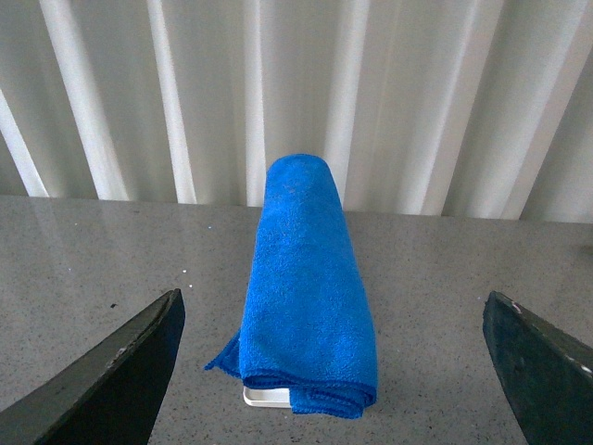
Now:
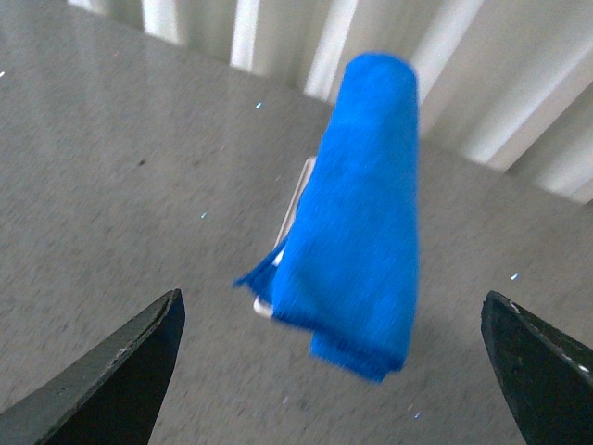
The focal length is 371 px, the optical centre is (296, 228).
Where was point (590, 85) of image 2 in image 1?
[463, 129]
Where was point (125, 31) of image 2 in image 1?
[81, 204]
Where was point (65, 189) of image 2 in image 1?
[43, 350]
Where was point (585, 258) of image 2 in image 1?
[535, 263]
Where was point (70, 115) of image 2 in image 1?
[41, 284]
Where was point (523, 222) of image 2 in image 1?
[470, 250]
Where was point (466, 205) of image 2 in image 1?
[415, 252]
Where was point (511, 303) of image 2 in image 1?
on the gripper
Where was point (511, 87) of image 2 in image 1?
[409, 148]
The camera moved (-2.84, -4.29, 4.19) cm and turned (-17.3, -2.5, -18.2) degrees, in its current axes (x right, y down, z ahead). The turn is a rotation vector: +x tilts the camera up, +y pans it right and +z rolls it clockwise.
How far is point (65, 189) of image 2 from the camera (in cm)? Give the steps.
In image 1: (43, 350)
Lens distortion: small
Corrected for the turn = (43, 350) rotated by (17.3, 2.5, 18.2) degrees = (64, 157)
Parallax in y = 157 - 189 = -32 px
Pixels from centre = 157 - 228 = -71 px
Depth = (focal length * move down - pixels from centre * move ahead) / parallax = (371 * (-4.29) - (-71) * 4.19) / (-32) = (-1591.59 - (-297.49)) / (-32) = -1294.1 / (-32) = 40.4 cm
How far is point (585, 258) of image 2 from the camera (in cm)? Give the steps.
In image 1: (535, 263)
Lens distortion: small
Corrected for the turn = (535, 263) rotated by (17.3, 2.5, 18.2) degrees = (549, 229)
Parallax in x = 549 - 585 = -36 px
Pixels from centre = 549 - 296 = 253 px
Depth = (focal length * move right - pixels from centre * move ahead) / parallax = (371 * (-2.84) - 253 * 4.19) / (-36) = (-1053.64 - 1060.07) / (-36) = -2113.71 / (-36) = 58.7 cm
